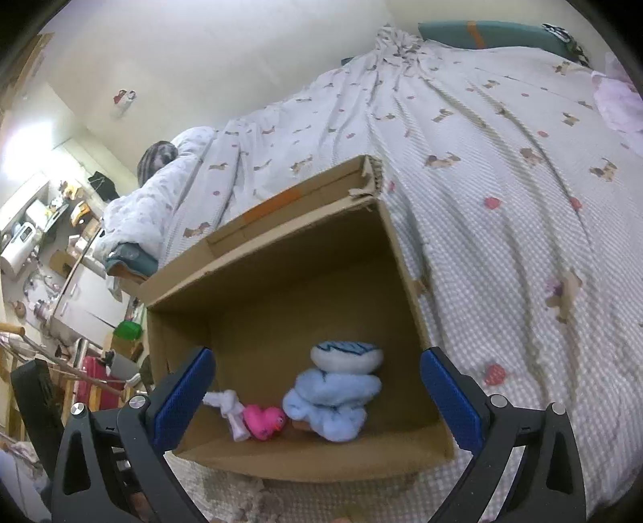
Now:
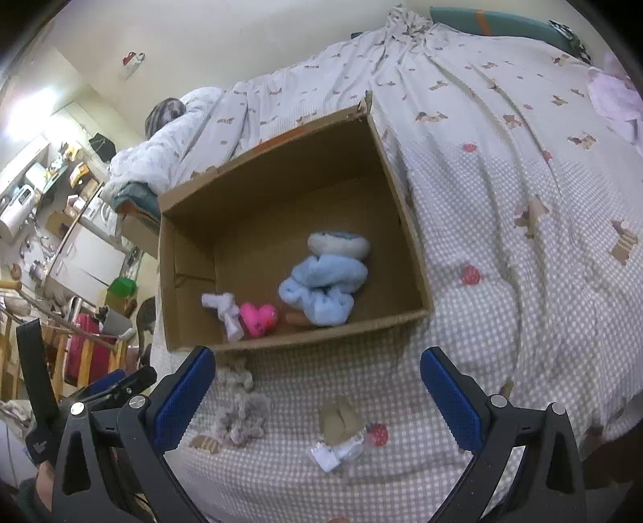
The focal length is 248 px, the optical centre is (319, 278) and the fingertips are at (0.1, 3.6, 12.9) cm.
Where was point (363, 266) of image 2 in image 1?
[375, 379]
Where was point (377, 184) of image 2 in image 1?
[389, 273]
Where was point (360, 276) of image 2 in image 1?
[373, 392]
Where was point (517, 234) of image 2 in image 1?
[548, 318]
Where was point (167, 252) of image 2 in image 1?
[157, 345]
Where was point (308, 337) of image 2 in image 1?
[318, 478]
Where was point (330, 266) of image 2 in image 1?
[339, 389]
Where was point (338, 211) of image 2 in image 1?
[345, 305]
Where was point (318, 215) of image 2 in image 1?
[323, 310]
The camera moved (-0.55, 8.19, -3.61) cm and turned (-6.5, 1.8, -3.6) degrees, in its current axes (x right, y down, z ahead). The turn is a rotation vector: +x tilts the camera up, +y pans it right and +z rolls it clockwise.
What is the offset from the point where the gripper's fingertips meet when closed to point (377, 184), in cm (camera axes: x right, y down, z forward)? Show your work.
Same point in image 1: (389, 273)
Lens distortion: too large to triangulate
Depth by eye ≈ 28.1 cm
Right of the camera ≈ 7.0 cm
Down from the camera ≈ -11.5 cm
From the fingertips = (right, down, depth) − fingertips = (7.0, -11.5, 28.1) − (0.1, 3.6, 12.9) = (6.9, -15.1, 15.2) cm
Between the fingers? no
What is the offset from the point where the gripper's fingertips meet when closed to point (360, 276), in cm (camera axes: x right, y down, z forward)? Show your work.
Same point in image 1: (373, 392)
Lens distortion: too large to triangulate
Depth by eye ≈ 24.7 cm
Right of the camera = (x − centre x) × depth / focal length = (360 − 319) × 24.7 / 248 = 4.1 cm
Down from the camera = (y − centre y) × depth / focal length = (276 − 278) × 24.7 / 248 = -0.2 cm
From the fingertips = (right, down, depth) − fingertips = (4.1, -0.2, 24.7) − (0.1, 3.6, 12.9) = (4.0, -3.8, 11.8) cm
Between the fingers? no
